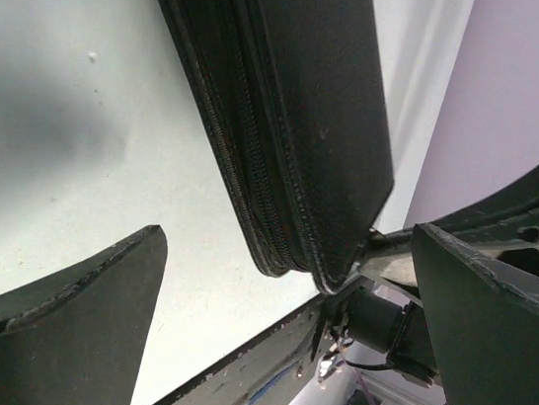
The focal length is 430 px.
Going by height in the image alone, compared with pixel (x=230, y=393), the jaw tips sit higher.
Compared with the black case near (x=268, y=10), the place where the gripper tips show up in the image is lower.
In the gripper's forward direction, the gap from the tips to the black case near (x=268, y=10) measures 3.9 centimetres.
